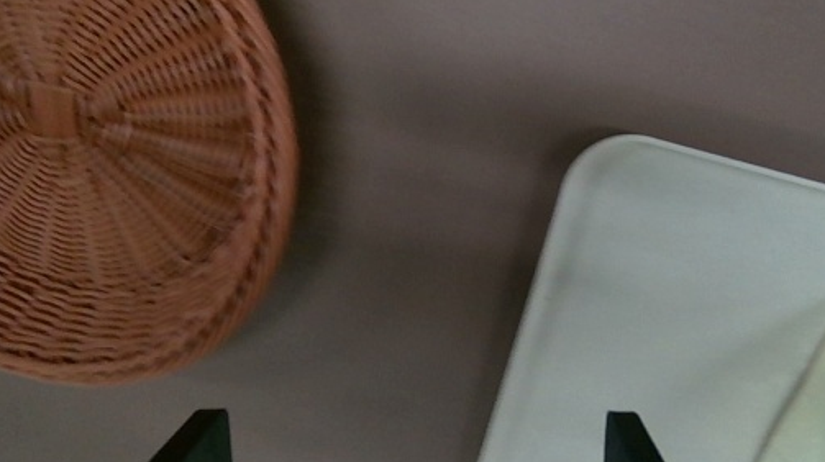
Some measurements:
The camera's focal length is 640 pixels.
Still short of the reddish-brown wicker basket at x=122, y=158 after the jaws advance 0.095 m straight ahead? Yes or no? Yes.
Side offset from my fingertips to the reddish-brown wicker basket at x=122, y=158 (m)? Roughly 0.178 m left.
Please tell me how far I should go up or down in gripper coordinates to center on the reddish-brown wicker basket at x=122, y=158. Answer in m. The gripper should go 0.052 m up.
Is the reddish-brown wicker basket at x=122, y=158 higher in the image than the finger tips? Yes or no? Yes.
